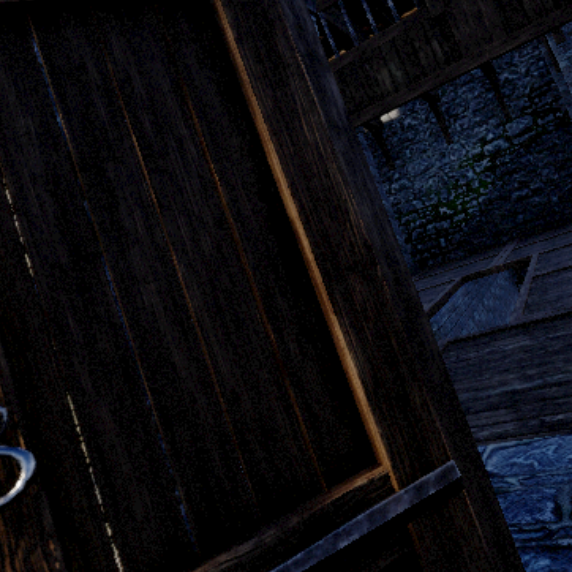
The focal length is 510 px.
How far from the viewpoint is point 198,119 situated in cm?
96

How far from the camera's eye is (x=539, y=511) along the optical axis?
216 centimetres

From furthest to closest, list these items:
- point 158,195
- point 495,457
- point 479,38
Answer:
point 479,38, point 495,457, point 158,195

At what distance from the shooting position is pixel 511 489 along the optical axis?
94.1 inches

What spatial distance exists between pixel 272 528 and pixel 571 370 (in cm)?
341

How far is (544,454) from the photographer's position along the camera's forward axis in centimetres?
258

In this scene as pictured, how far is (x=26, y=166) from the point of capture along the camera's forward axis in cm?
85

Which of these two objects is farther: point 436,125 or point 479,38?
point 436,125

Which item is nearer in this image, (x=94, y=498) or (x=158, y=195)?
(x=94, y=498)

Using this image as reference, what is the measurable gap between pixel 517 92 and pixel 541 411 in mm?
16269

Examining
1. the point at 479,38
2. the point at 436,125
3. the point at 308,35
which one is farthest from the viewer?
the point at 436,125

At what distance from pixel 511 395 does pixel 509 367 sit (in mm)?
653

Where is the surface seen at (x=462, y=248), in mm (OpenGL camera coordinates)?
(6331, 1477, -18156)

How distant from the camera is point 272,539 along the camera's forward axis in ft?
2.94

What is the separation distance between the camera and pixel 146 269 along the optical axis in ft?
2.95

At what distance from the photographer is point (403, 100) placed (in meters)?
6.71

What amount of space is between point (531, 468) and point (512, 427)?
620 millimetres

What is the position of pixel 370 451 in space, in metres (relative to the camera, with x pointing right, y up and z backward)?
(0.16, -0.30, -1.00)

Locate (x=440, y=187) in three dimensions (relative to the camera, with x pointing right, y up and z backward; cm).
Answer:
(560, 371, -1808)

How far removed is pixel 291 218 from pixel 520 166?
59.1ft

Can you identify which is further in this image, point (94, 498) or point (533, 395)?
point (533, 395)

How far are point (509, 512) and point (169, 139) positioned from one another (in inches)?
82.6

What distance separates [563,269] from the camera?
25.2 ft
